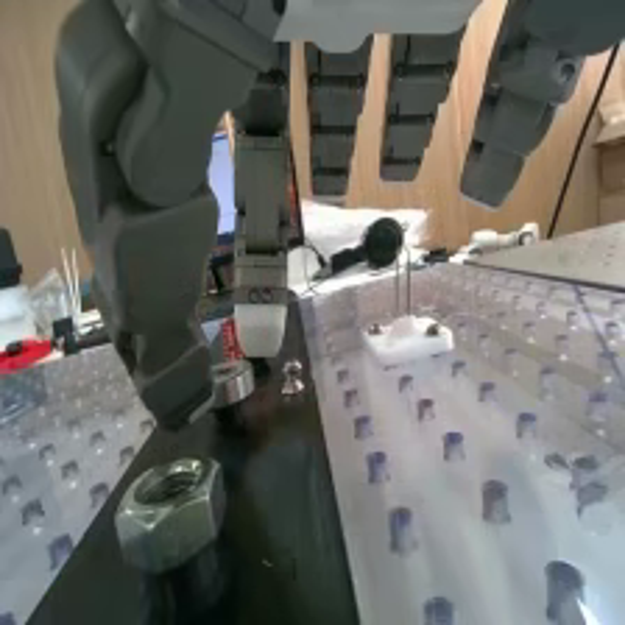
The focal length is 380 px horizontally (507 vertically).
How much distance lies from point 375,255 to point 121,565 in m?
0.951

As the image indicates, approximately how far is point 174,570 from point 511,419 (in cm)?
10.4

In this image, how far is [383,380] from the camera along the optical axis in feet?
0.566

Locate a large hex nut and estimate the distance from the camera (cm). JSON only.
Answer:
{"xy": [171, 517], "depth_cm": 6.8}

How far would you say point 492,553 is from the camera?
0.262 feet

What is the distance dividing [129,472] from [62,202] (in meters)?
2.965

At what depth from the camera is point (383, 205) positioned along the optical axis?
2.565m

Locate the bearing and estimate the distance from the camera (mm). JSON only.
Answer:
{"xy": [235, 383], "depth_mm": 137}

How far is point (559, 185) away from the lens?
107.87 inches

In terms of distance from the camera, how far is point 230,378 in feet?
0.450

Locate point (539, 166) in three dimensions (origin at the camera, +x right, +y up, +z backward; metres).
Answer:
(1.592, 0.780, -2.705)

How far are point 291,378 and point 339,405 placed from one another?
2.3cm

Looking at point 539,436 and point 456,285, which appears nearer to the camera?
point 539,436

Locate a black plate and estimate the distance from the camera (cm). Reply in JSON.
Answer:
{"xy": [274, 537], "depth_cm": 8.6}

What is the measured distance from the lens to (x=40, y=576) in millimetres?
107

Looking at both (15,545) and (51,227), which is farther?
(51,227)

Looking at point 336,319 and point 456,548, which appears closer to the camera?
point 456,548

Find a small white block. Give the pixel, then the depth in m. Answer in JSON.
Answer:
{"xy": [408, 339], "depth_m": 0.191}

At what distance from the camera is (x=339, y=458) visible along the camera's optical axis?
0.410ft

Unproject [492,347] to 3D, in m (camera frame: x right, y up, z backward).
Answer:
(0.083, -0.013, -0.180)

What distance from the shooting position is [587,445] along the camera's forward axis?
104 mm
